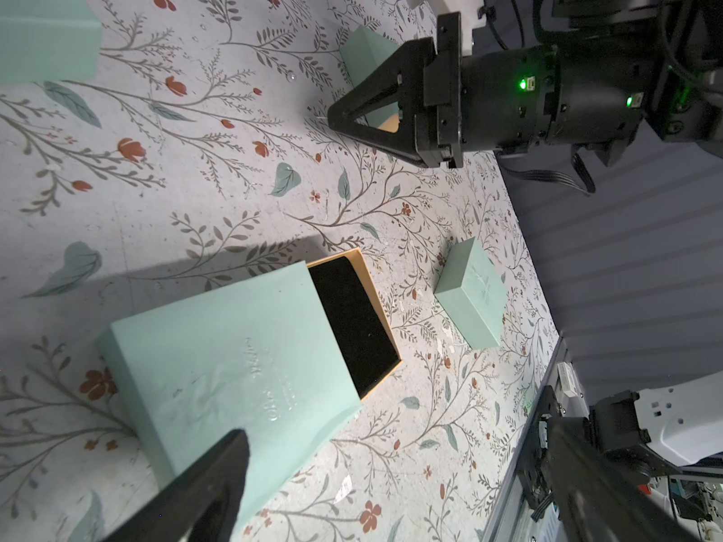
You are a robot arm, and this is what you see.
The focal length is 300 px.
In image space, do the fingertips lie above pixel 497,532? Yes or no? Yes.
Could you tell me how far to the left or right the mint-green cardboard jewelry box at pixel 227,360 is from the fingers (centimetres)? 7.6 centimetres left, roughly.
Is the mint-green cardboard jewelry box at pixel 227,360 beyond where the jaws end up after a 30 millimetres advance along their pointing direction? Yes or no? yes
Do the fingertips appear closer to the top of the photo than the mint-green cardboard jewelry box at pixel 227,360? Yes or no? No.
